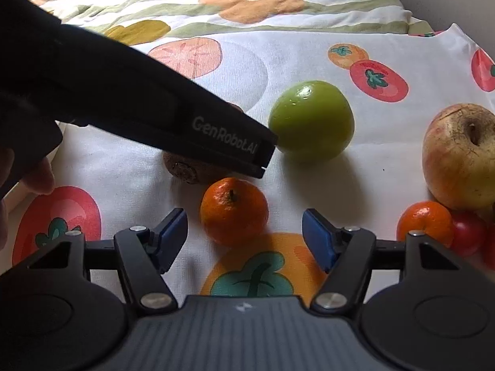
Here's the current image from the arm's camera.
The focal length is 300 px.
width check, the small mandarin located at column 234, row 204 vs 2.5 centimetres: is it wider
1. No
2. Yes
2.
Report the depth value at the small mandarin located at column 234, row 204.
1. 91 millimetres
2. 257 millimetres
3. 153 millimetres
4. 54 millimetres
3.
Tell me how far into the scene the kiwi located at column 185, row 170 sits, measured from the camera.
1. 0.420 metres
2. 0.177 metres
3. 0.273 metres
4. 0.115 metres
2.
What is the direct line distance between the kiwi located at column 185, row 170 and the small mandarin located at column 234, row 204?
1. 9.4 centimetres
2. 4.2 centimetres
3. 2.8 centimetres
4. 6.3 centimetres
2.
